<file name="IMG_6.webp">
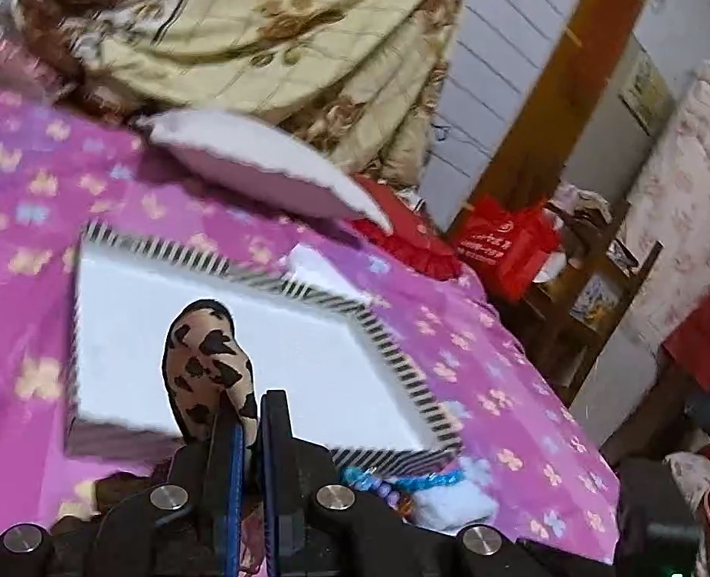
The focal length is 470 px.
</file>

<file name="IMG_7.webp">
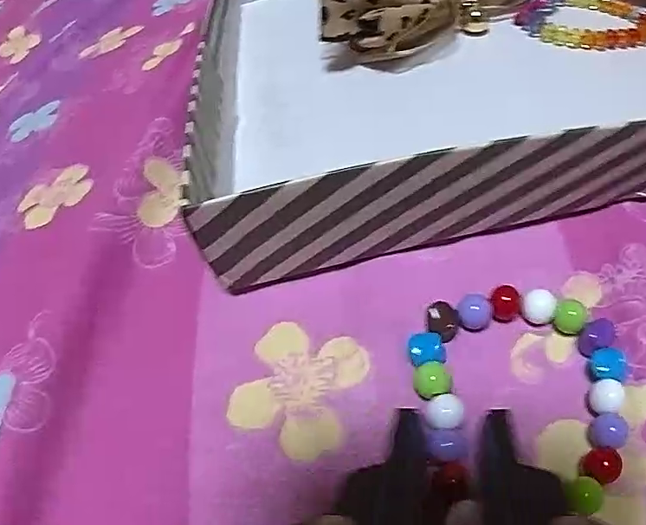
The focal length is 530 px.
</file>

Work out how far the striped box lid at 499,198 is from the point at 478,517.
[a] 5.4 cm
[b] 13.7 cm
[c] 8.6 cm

c

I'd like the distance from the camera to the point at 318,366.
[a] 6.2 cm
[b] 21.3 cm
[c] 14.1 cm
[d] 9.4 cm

c

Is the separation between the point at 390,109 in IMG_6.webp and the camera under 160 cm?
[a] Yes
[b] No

a

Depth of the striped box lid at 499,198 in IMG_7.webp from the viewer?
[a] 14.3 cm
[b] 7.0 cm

a

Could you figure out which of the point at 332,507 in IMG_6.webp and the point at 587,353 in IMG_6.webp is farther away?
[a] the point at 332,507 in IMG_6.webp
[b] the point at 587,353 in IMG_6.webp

b

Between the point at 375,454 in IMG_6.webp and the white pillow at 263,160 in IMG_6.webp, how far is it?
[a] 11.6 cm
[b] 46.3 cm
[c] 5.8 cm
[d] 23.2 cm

b

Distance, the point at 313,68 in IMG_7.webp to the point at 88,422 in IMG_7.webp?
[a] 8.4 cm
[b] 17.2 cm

b

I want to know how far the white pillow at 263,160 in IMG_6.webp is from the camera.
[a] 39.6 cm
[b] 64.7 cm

b

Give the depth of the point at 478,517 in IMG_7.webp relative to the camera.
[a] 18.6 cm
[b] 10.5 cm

b

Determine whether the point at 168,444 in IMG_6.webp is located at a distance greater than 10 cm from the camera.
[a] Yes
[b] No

a

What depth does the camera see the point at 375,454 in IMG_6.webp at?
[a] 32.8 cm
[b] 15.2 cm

a

